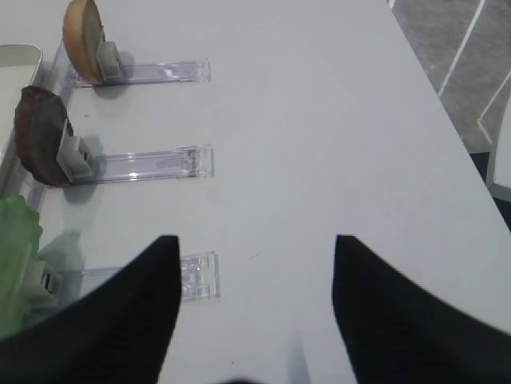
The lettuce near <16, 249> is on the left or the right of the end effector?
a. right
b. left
b.
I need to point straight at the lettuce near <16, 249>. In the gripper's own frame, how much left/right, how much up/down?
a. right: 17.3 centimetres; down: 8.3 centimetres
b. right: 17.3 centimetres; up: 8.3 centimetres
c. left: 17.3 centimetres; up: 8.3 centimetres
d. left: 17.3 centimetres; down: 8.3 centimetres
d.
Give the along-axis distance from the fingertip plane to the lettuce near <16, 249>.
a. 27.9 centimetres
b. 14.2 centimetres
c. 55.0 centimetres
b.
